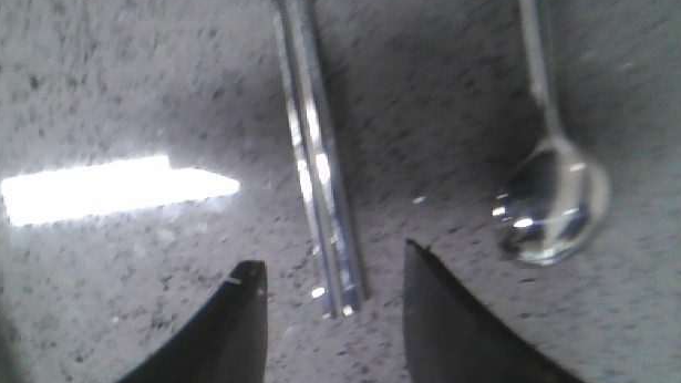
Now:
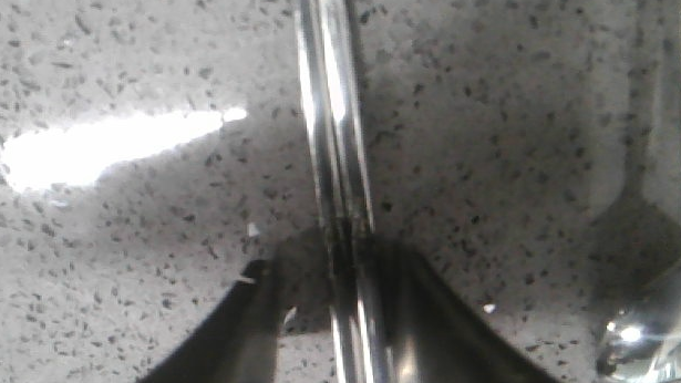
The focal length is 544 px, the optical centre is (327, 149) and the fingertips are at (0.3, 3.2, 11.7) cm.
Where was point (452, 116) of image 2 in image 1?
[380, 60]
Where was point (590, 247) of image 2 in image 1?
[484, 152]
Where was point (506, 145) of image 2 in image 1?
[418, 80]
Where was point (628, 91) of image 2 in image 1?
[497, 41]
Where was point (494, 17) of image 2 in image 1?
out of view
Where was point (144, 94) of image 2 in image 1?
[173, 48]
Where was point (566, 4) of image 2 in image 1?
out of view
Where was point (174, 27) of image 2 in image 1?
[192, 2]
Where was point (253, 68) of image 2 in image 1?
[244, 29]
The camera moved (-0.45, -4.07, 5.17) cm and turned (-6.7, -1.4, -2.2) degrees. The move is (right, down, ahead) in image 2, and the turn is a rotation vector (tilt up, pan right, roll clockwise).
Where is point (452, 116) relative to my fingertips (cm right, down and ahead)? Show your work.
Match in image 1: (380, 60)
Lens distortion: small
Without the rotation = (380, 60) rotated by (6.7, 1.4, 2.2) degrees = (400, -5)
Parallax in y = -5 - 116 = -121 px
Pixels from centre = -5 - 149 = -154 px
Depth = (focal length * move down - pixels from centre * move ahead) / parallax = (544 * (-4.07) - (-154) * 5.17) / (-121) = (-2214.08 - (-796.18)) / (-121) = -1417.9 / (-121) = 11.7 cm
Right of the camera = (x - centre x) * depth / focal length = (452 - 327) * 11.7 / 544 = 2.7 cm
Down from the camera = (y - centre y) * depth / focal length = (116 - 149) * 11.7 / 544 = -0.7 cm
From the fingertips = (right, down, depth) - fingertips = (2.7, -0.7, 11.7) - (0.3, 3.2, 11.7) = (2.4, -3.9, 0.0) cm
Would the fingertips close on that exact spot? no
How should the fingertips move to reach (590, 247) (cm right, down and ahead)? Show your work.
Match in image 1: (484, 152)
Lens distortion: small
Without the rotation = (484, 152) rotated by (6.7, 1.4, 2.2) degrees = (500, 94)
Parallax in y = 94 - 247 = -153 px
Pixels from centre = 94 - 149 = -55 px
Depth = (focal length * move down - pixels from centre * move ahead) / parallax = (544 * (-4.07) - (-55) * 5.17) / (-153) = (-2214.08 - (-284.35)) / (-153) = -1929.73 / (-153) = 12.6 cm
Right of the camera = (x - centre x) * depth / focal length = (590 - 327) * 12.6 / 544 = 6.1 cm
Down from the camera = (y - centre y) * depth / focal length = (247 - 149) * 12.6 / 544 = 2.3 cm
From the fingertips = (right, down, depth) - fingertips = (6.1, 2.3, 12.6) - (0.3, 3.2, 11.7) = (5.8, -0.9, 0.9) cm
Would the fingertips close on that exact spot? no
